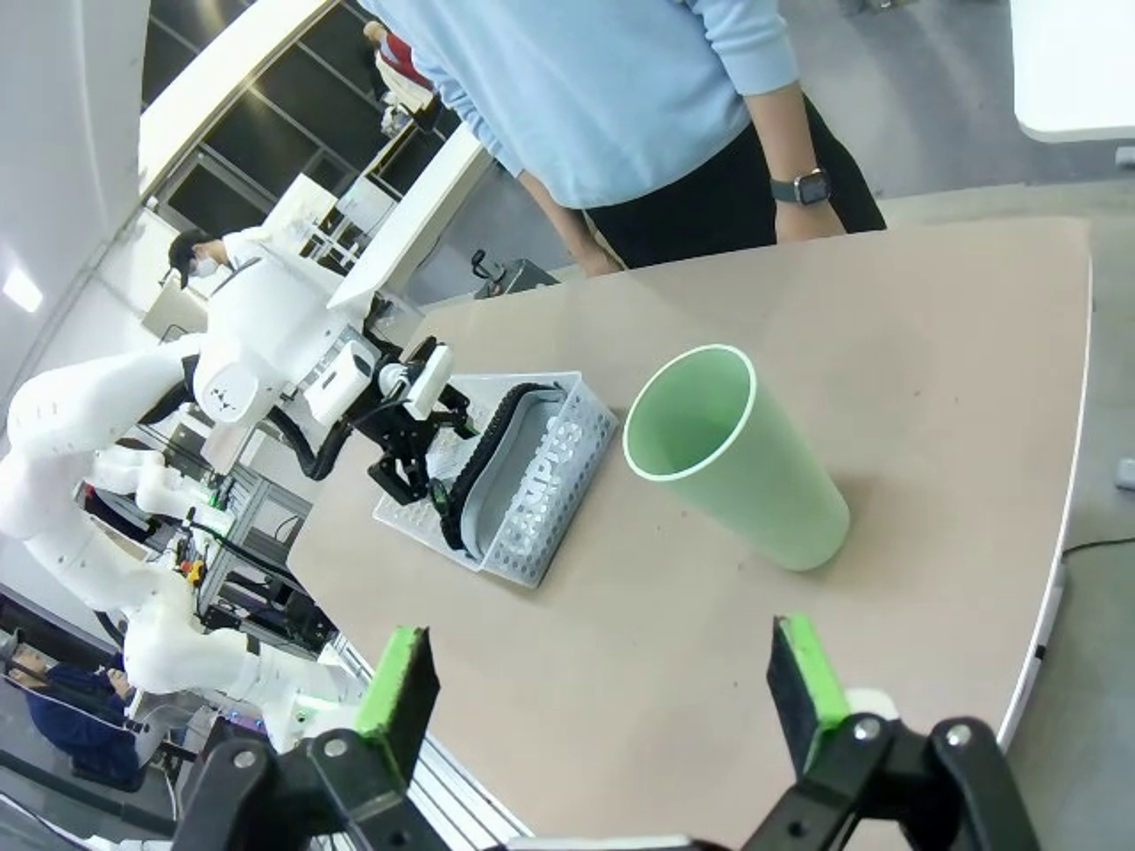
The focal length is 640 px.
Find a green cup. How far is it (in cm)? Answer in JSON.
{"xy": [763, 488], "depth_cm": 33.3}
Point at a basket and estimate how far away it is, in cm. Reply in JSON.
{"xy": [541, 488], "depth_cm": 58.4}
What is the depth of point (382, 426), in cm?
63.8
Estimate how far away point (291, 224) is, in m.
4.277
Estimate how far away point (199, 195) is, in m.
4.698
